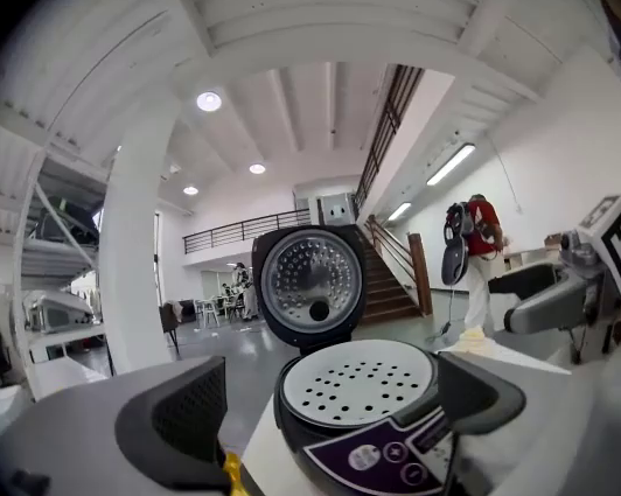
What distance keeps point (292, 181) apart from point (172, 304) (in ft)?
19.130

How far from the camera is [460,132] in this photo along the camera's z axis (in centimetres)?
177.0

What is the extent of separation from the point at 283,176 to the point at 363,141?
3511mm

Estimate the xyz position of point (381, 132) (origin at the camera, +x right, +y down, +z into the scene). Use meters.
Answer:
(1.352, -2.394, 3.098)

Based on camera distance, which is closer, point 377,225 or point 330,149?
point 377,225

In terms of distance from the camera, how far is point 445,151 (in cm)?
225.3

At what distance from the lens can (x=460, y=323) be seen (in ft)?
5.043

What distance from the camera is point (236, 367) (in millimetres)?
1913

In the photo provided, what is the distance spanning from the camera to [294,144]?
638.7 cm

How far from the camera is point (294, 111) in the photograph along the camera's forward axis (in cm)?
512.0

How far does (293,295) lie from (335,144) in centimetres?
765.6

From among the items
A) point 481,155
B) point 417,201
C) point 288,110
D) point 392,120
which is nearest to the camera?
point 481,155

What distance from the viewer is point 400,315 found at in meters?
2.334

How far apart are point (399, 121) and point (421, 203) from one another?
2.323m

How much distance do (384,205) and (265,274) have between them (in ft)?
14.461

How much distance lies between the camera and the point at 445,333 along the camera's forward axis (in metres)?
1.474

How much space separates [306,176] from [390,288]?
18.129 ft

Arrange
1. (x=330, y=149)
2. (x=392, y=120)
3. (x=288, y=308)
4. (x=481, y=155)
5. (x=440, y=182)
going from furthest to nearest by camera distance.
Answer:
(x=330, y=149)
(x=440, y=182)
(x=392, y=120)
(x=481, y=155)
(x=288, y=308)

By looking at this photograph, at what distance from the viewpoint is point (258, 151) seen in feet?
20.620

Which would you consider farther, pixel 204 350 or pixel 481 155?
pixel 204 350

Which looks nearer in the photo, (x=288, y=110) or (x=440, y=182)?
(x=440, y=182)

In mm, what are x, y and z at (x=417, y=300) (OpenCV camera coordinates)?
(1770, 859, 2504)

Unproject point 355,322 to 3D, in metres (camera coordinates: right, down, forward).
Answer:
(0.108, 0.183, 0.394)
